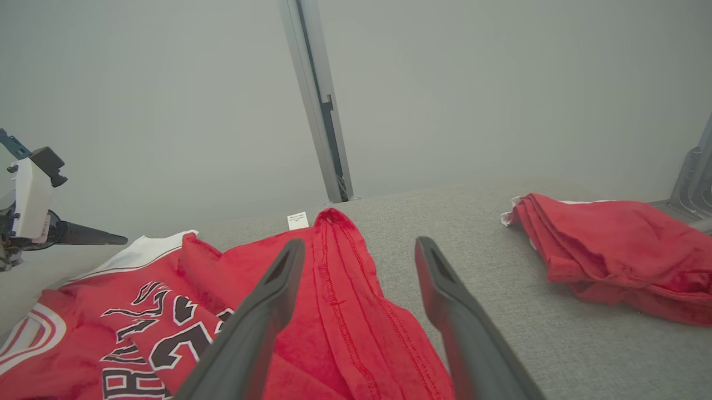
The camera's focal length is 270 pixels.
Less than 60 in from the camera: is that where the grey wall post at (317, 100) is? yep
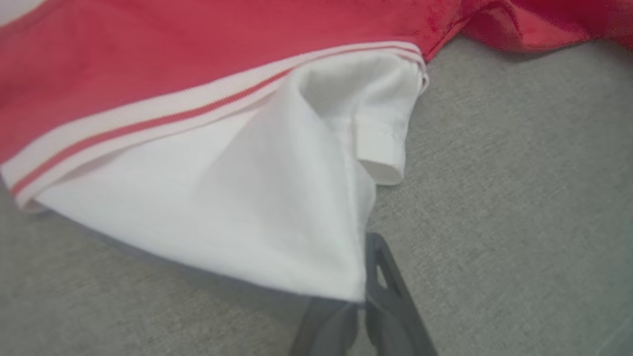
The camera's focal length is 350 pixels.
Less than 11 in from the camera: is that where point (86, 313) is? yep
